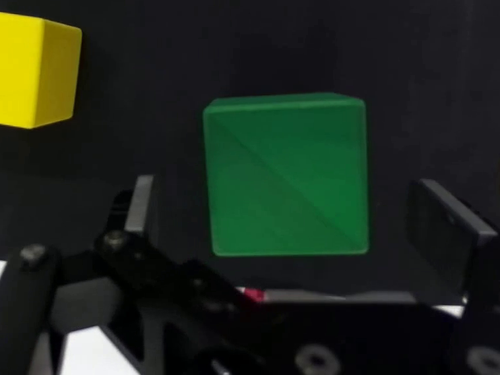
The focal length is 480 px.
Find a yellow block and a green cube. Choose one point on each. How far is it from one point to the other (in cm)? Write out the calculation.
Yellow block: at (8, 54), depth ≈ 21.3 cm
Green cube: at (284, 142), depth ≈ 15.4 cm
Difference in the image plane ≈ 11.7 cm
Depth difference = 21.3 − 15.4 = 5.9 cm
Distance = √(difference in the image plane² + depth difference²) = √(11.7² + 5.9²) = 13.1 cm
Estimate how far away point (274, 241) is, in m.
0.158
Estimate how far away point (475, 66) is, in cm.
24.4
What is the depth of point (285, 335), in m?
0.081
